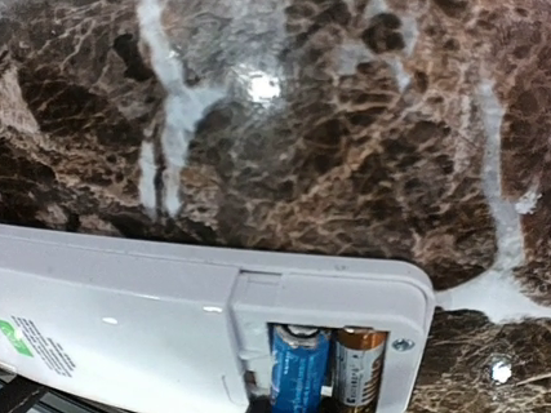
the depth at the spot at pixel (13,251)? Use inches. 3.4
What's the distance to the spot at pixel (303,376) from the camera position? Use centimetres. 8.0
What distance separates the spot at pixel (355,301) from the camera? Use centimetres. 7.2
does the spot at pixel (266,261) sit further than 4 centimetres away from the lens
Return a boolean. true
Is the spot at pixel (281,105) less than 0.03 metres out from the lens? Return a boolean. false
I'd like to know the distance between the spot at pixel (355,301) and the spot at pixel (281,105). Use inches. 1.4
